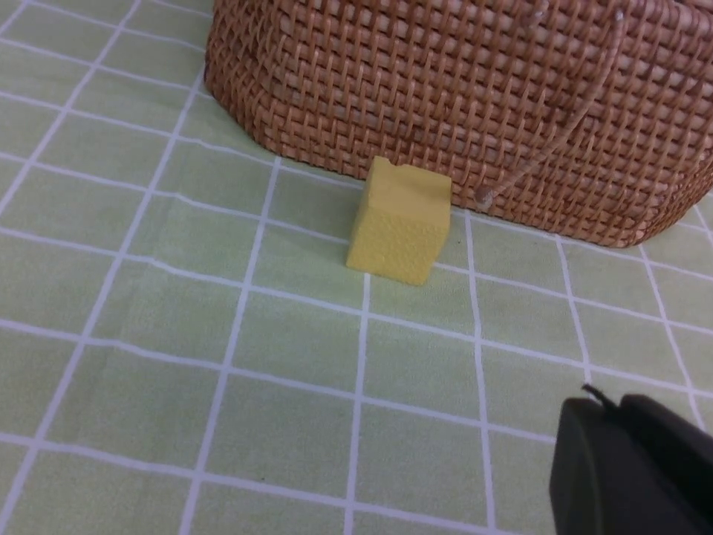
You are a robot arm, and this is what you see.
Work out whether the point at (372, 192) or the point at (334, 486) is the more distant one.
point at (372, 192)
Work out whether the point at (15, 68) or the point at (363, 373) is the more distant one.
point at (15, 68)
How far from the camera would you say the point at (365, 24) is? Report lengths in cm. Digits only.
26.1
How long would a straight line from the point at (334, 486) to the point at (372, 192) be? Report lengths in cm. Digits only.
11.1
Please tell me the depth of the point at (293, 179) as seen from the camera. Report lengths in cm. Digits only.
29.8
